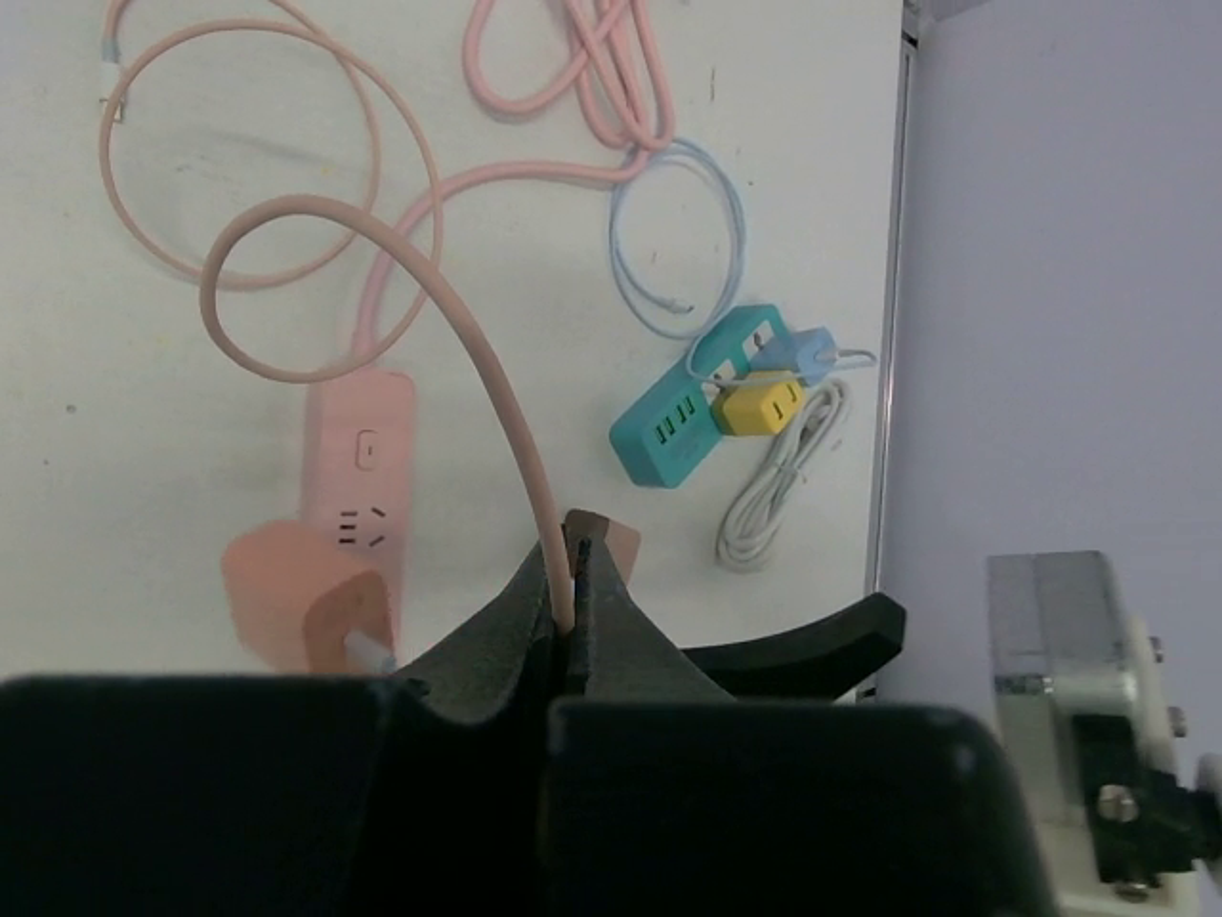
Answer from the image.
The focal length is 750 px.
1. Tell me the coordinates of the teal power strip in the camera's frame of reference, where the axes are x right, y up, z backward, in millimeters.
(51, 33, -481)
2. Measured from the camera, what are the coordinates of the yellow plug along x right, y up, z backward? Please use millimeters.
(94, 38, -459)
